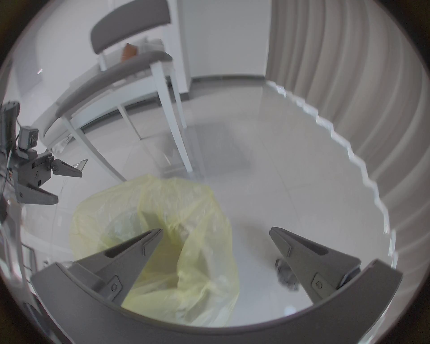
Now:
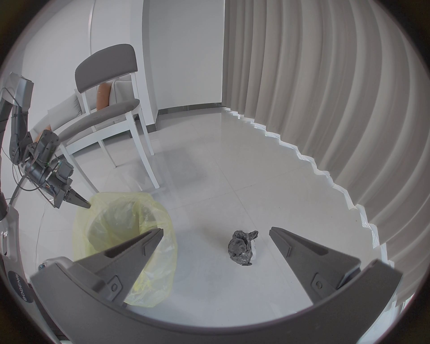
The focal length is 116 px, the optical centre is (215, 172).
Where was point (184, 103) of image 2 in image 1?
[221, 72]
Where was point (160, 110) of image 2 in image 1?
[194, 78]
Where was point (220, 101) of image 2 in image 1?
[263, 73]
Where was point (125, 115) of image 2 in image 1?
[151, 67]
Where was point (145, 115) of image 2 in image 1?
[178, 80]
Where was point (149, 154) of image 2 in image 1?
[181, 126]
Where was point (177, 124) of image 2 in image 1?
[213, 94]
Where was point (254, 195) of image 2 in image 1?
[307, 199]
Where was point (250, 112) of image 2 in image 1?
[300, 91]
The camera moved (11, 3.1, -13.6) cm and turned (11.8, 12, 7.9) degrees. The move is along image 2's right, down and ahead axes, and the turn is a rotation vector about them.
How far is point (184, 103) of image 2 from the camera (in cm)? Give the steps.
Same point in image 1: (221, 72)
Lens distortion: too large to triangulate
Depth by eye ≈ 172.6 cm
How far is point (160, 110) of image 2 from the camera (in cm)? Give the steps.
Same point in image 1: (194, 78)
Lens distortion: too large to triangulate
Depth by eye ≈ 164.5 cm
